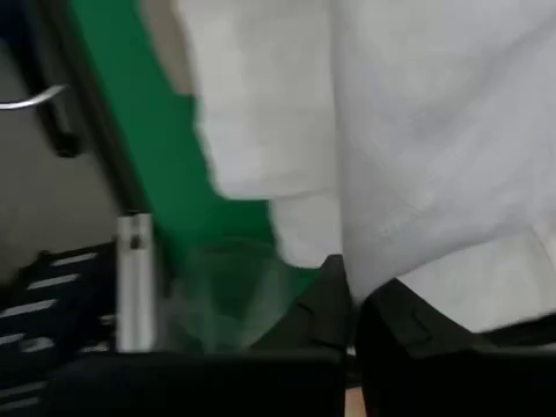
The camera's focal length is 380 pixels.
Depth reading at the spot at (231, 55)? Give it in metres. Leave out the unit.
0.169

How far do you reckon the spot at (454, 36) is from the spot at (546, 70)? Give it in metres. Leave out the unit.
0.042

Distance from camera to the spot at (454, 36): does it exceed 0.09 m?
Yes

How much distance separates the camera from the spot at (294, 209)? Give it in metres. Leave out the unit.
0.217

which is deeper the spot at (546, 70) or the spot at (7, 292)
spot at (7, 292)

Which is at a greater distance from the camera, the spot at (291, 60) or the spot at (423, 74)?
spot at (291, 60)

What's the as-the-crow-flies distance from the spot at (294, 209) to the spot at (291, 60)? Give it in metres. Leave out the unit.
0.083

